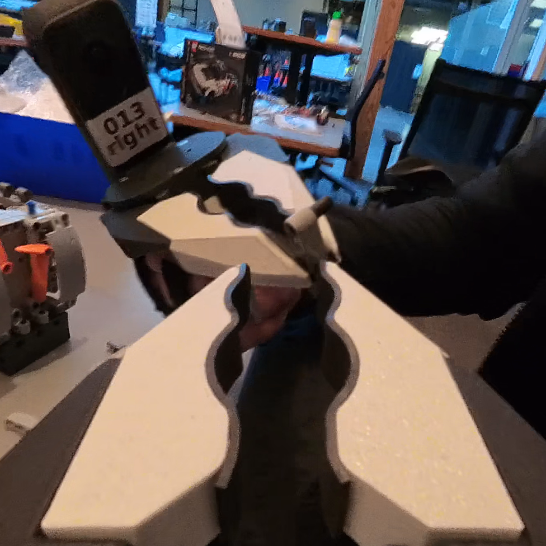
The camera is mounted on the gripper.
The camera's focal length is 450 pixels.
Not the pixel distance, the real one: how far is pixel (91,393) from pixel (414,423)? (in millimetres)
60 millimeters
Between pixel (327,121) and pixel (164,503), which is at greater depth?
pixel (327,121)
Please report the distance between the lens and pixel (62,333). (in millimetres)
341 millimeters
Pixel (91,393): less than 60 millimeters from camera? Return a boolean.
false
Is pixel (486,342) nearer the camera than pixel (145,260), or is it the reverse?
pixel (145,260)
